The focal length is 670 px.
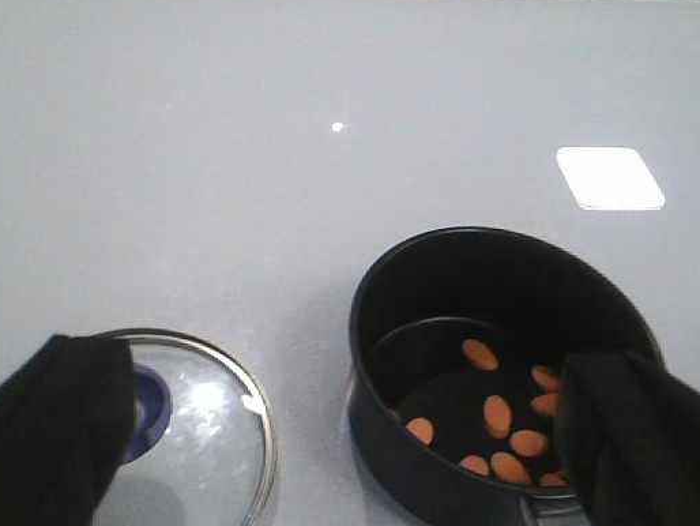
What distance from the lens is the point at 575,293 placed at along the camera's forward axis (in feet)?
1.327

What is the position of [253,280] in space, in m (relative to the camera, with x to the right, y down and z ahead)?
(-0.069, 0.012, 0.484)

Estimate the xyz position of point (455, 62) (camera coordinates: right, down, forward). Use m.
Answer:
(0.113, -0.216, 0.709)

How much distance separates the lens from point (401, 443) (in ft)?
1.083

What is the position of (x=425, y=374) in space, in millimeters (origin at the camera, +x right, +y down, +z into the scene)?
(49, 72, 439)

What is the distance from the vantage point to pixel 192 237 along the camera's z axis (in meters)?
0.505

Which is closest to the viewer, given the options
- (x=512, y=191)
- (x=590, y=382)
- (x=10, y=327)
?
(x=590, y=382)

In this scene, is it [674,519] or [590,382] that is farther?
[590,382]

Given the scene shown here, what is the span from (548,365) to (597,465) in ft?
1.208

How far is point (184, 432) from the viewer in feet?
1.320

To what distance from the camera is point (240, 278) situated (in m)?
0.484

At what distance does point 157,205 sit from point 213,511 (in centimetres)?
24.9

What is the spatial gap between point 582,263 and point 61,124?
44.6 cm

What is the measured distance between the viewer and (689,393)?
0.088 metres

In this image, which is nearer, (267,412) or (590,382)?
(590,382)

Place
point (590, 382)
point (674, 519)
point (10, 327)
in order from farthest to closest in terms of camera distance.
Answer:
point (10, 327)
point (590, 382)
point (674, 519)

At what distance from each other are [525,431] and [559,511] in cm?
10.1

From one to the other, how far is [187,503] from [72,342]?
0.301m

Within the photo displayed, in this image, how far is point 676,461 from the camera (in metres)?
0.081

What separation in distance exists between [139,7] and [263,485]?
0.561 metres

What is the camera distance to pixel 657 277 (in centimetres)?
52.2

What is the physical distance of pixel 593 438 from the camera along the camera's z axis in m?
0.092
